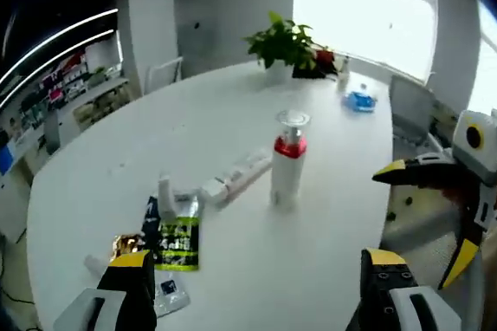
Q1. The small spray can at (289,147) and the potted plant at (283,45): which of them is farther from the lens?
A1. the potted plant

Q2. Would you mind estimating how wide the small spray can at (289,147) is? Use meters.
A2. around 0.04 m

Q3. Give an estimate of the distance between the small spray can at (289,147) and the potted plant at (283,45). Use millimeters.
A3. around 760 mm

